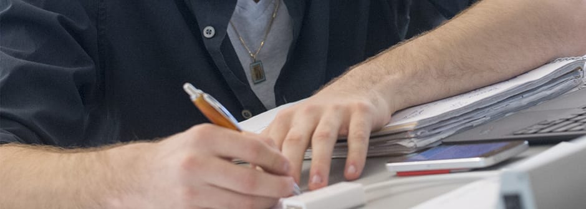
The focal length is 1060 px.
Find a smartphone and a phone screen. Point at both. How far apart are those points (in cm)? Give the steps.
Smartphone: pixel (455, 157), depth ~ 88.5 cm
Phone screen: pixel (457, 151), depth ~ 91.2 cm
Difference in the image plane ~ 0.7 cm
Depth difference = 91.2 - 88.5 = 2.7 cm
Straight-line distance = sqrt(difference in the image plane**2 + depth difference**2) = sqrt(0.7**2 + 2.7**2) = 2.8 cm
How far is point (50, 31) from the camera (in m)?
1.354
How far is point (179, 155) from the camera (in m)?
0.859
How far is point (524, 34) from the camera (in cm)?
131.6
